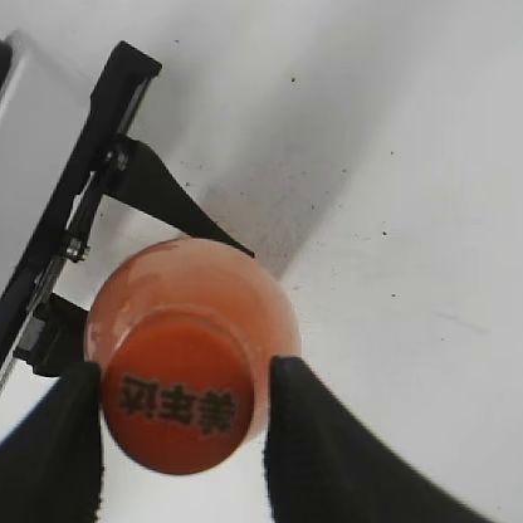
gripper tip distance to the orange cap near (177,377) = 9 millimetres
